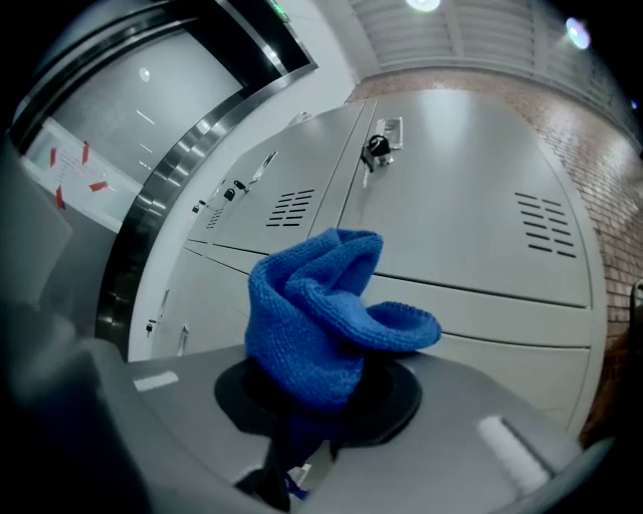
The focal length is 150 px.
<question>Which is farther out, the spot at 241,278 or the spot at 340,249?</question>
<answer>the spot at 241,278</answer>
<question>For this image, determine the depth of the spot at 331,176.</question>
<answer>7.7 inches</answer>
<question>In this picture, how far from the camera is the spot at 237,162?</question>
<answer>21.6 inches</answer>
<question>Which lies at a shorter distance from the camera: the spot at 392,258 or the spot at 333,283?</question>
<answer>the spot at 333,283</answer>
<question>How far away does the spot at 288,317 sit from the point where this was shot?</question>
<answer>2.4 inches</answer>
